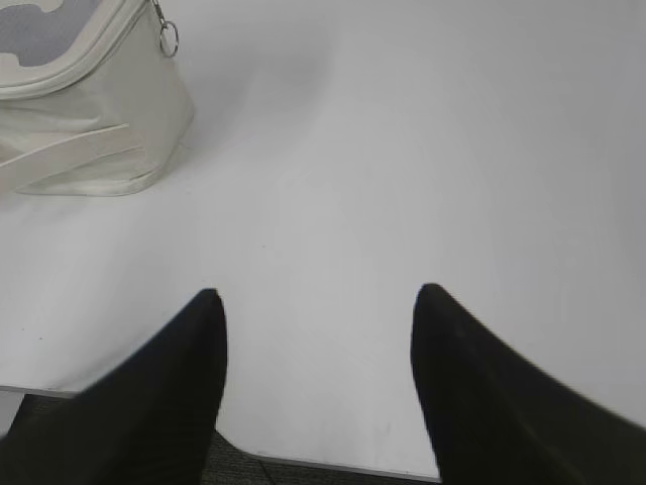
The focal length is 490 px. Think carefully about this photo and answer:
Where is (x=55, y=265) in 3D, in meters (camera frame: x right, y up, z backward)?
(-0.233, -0.035, -0.431)

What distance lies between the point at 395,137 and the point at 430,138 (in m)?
0.032

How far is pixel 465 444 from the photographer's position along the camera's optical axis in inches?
3.35

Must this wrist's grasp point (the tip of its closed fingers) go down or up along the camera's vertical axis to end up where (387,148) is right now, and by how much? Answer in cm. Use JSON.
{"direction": "up", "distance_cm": 9.4}

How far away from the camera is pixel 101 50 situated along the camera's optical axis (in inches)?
12.46

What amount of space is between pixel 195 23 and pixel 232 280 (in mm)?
348

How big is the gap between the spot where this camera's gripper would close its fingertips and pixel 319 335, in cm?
24.5

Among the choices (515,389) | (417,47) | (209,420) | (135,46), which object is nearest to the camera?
(515,389)

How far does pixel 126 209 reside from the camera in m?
0.452

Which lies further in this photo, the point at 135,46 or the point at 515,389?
the point at 135,46

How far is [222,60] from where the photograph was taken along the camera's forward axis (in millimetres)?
546

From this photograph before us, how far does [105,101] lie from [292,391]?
0.239m

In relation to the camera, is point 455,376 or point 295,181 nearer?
point 455,376

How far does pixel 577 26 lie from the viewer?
506 millimetres

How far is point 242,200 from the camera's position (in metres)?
0.438

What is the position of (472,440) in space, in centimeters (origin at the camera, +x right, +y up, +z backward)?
(2.4, -3.5, -8.1)

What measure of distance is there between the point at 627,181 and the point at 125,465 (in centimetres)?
43.1

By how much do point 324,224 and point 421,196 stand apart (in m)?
0.085

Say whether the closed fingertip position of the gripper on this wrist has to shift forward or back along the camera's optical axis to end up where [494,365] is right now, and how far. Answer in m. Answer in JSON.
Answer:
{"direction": "back", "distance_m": 0.038}

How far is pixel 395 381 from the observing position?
1.102 feet

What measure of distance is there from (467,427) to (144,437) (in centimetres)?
5.1

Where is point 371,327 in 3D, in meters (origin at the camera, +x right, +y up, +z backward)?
(0.034, -0.075, -0.358)

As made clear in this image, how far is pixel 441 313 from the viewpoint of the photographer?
0.332 ft

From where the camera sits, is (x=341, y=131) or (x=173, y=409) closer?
(x=173, y=409)

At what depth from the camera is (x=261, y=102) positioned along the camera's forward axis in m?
0.502

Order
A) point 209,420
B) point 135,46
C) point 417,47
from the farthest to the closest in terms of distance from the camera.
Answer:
point 417,47 > point 135,46 > point 209,420

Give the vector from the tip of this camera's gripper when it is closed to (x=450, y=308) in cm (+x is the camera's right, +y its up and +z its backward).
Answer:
(2.7, 0.8, 1.8)
